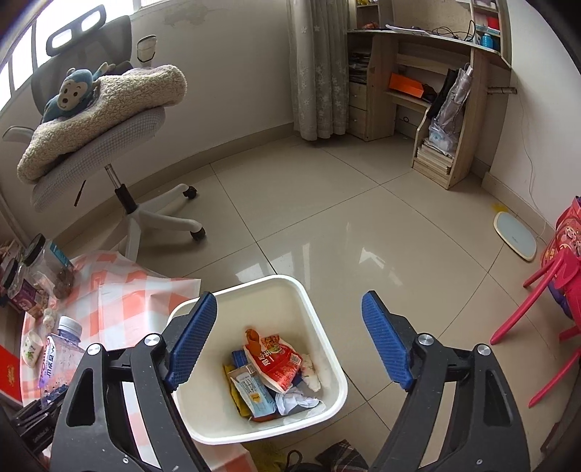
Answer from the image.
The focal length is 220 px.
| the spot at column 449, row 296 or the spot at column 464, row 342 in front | The spot at column 464, row 342 |
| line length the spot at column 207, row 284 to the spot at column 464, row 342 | 791 mm |
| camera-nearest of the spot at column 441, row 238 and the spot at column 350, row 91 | The spot at column 441, row 238 |
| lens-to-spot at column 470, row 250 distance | 626 mm |
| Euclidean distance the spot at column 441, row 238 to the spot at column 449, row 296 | 239 mm |
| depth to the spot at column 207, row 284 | 660 mm |
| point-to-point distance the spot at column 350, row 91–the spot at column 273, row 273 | 1141 mm |
